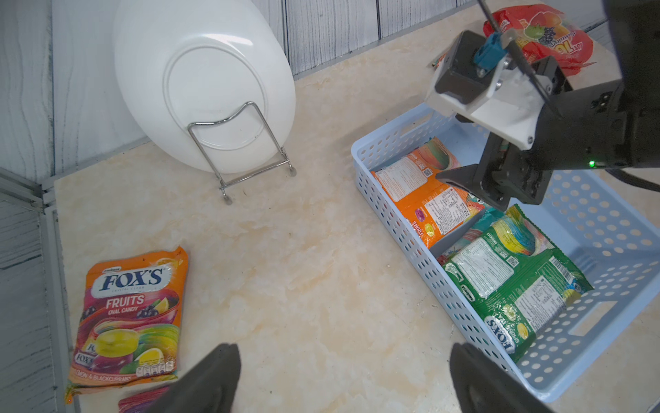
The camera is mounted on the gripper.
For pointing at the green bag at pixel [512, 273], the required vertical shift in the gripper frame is down.
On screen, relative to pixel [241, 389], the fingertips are higher.
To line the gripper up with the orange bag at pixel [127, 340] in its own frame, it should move 10.2 inches left and 6.4 inches down.
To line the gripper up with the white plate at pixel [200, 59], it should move 5.9 inches left and 4.7 inches up.
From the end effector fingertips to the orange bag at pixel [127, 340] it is 13.0 inches.
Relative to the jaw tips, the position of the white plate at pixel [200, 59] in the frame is higher.
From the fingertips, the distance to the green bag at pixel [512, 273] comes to 11.6 inches.
